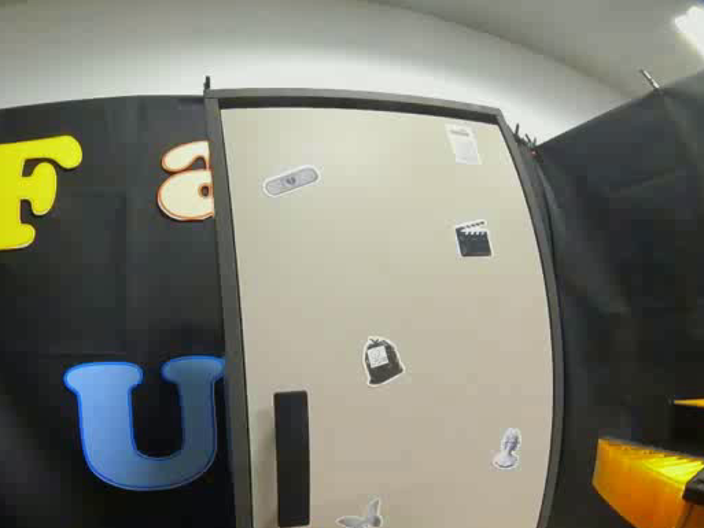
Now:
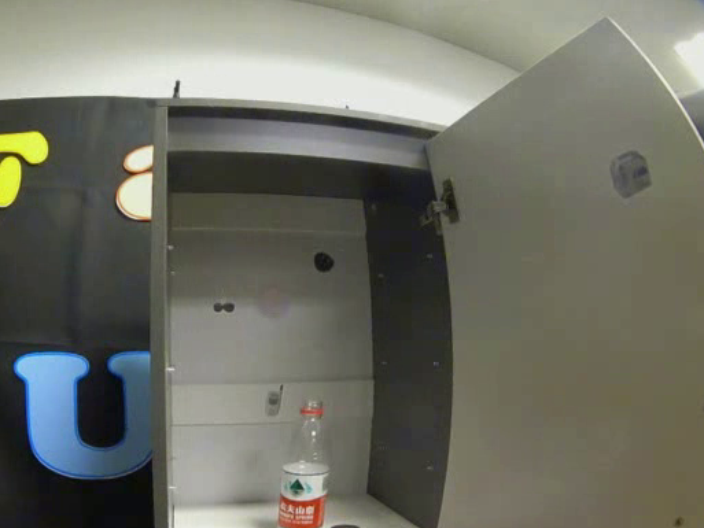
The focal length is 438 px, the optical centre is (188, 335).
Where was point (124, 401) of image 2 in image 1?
[180, 408]
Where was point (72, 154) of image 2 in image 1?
[107, 156]
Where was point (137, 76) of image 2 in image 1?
[164, 74]
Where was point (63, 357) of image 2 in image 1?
[115, 366]
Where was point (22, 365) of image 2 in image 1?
[73, 376]
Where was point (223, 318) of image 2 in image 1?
hidden
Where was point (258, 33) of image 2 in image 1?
[280, 25]
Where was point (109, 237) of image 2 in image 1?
[154, 240]
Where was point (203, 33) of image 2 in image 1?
[225, 28]
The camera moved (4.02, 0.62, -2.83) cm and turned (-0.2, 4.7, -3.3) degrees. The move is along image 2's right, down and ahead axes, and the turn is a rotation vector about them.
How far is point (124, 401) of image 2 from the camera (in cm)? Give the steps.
Same point in image 1: (180, 408)
Lens distortion: too large to triangulate
Depth by eye ≈ 84.9 cm
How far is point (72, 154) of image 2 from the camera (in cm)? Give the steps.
Same point in image 1: (107, 156)
Lens distortion: too large to triangulate
Depth by eye ≈ 90.0 cm
